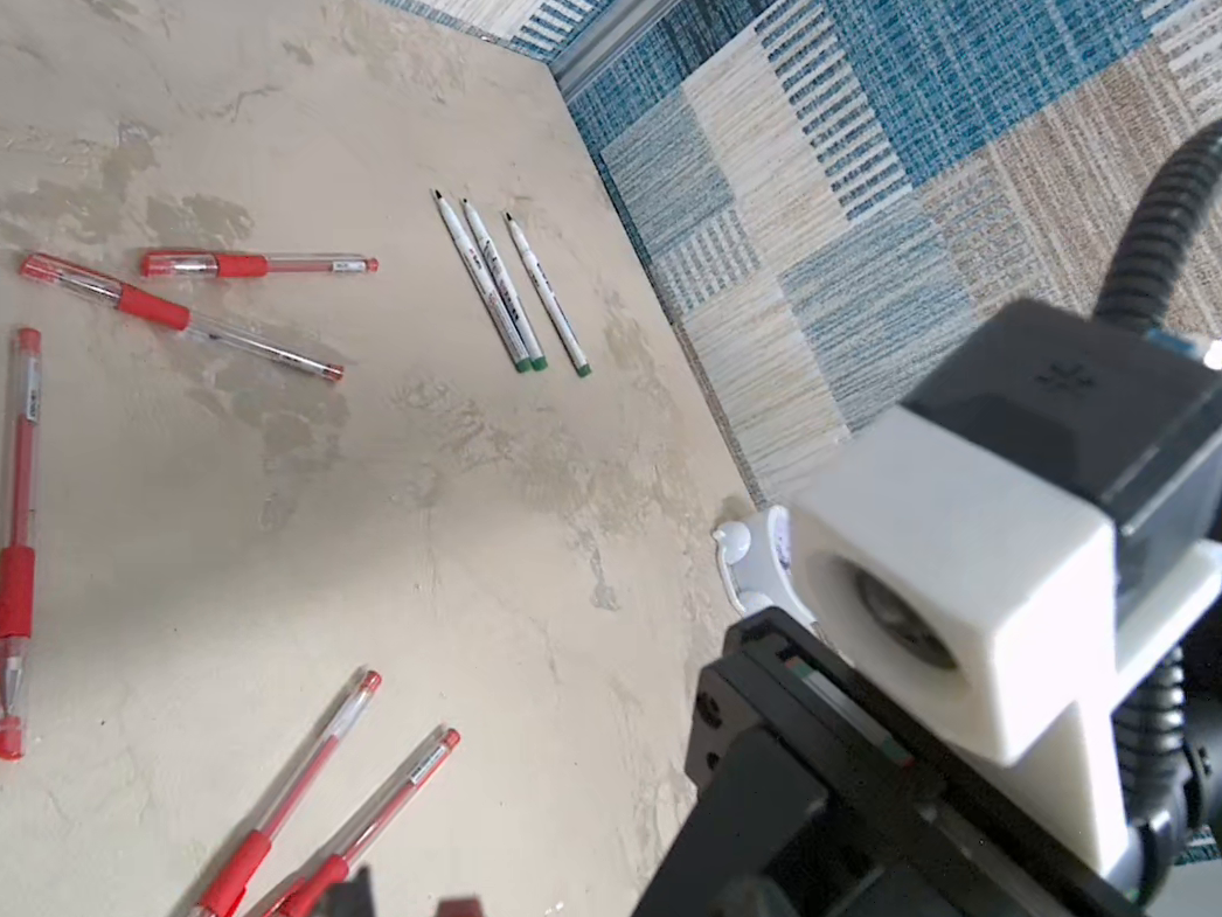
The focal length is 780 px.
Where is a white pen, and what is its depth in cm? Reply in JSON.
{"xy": [536, 273], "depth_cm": 62.5}
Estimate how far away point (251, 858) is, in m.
0.293
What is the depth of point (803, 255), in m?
0.758
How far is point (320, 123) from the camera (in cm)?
50.2
